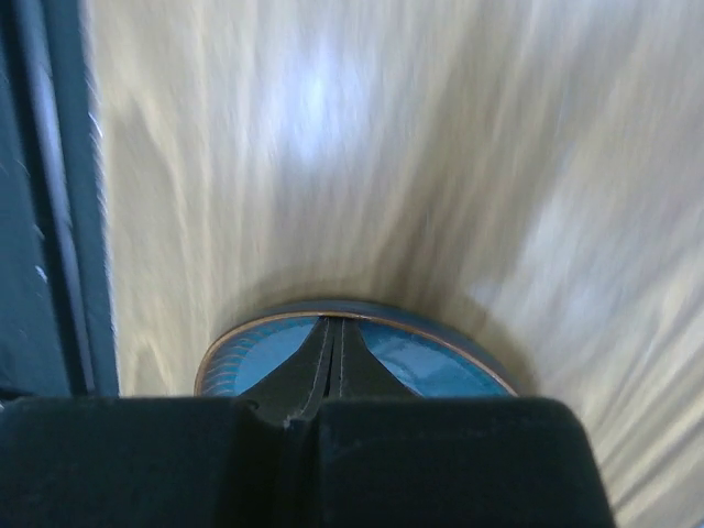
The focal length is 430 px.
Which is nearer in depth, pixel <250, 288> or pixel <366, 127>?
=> pixel <366, 127>
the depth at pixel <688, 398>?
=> 14.2 cm
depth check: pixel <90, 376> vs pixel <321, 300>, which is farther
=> pixel <90, 376>
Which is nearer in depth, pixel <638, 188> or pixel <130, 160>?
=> pixel <638, 188>
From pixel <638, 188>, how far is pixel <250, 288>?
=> 12.7 cm
